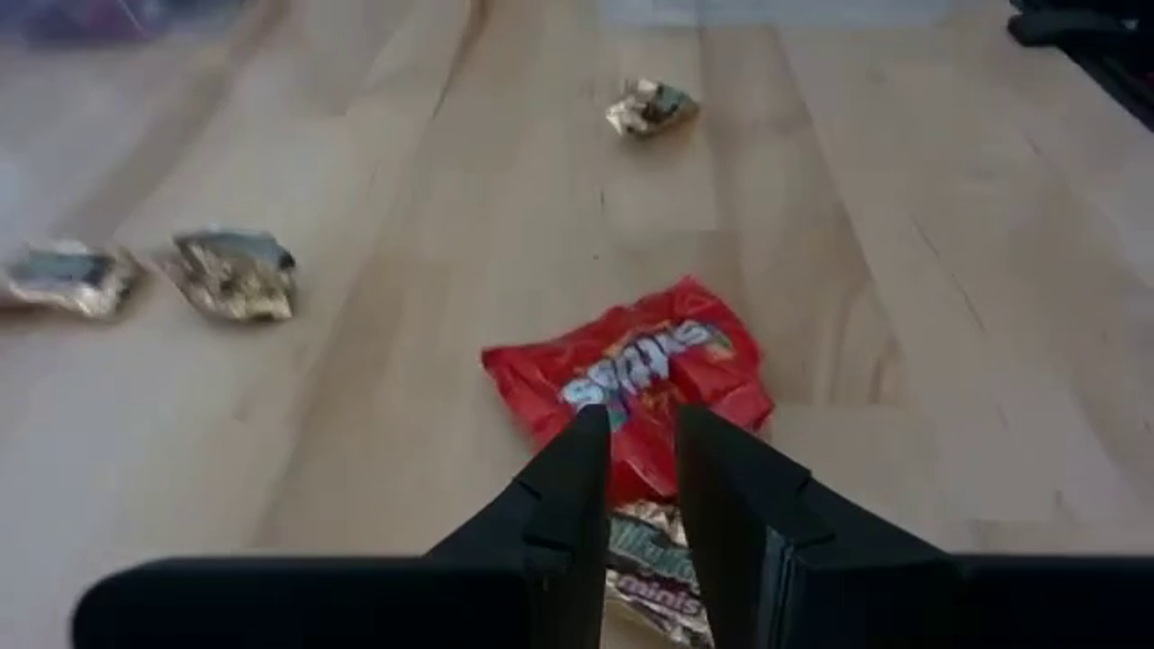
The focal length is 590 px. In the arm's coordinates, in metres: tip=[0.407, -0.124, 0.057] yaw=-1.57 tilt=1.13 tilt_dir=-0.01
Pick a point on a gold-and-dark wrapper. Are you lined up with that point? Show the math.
Gold-and-dark wrapper: pixel (648, 559)
Going straight down, the gripper lands at: (621, 524)
Error right in the image ≈ 0.006 m
Error up in the image ≈ -0.008 m
Image right, in the arm's axes = (cos(yaw), sin(yaw)) = (cos(-1.57), sin(-1.57)) = (0.001, -1.000)
Image up, in the arm's axes = (-sin(yaw), cos(yaw)) = (1.000, 0.001)
Move = error right × image right + error up × image up = 0.006 × (0.001, -1.000) + (-0.008) × (1.000, 0.001) = (-0.008, -0.006) m
Target = tip + move = (0.407, -0.124) + (-0.008, -0.006) = (0.399, -0.130) m
Distance to move = √((-0.008)² + (-0.006)²) = 0.010 m
Lined up (within 0.02 m)? 0.010 < 0.02, so yes
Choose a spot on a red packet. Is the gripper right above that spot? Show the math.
Red packet: pixel (635, 374)
Going straight down, the gripper lands at: (621, 524)
Error right in the image ≈ 0.005 m
Error up in the image ≈ 0.039 m
Image right, in the arm's axes = (cos(yaw), sin(yaw)) = (cos(-1.57), sin(-1.57)) = (0.001, -1.000)
Image up, in the arm's axes = (-sin(yaw), cos(yaw)) = (1.000, 0.001)
Move = error right × image right + error up × image up = 0.005 × (0.001, -1.000) + 0.039 × (1.000, 0.001) = (0.039, -0.005) m
Target = tip + move = (0.407, -0.124) + (0.039, -0.005) = (0.446, -0.129) m
Distance to move = √(0.039² + (-0.005)²) = 0.039 m
Lined up (within 0.02 m)? 0.039 ≥ 0.02, so no
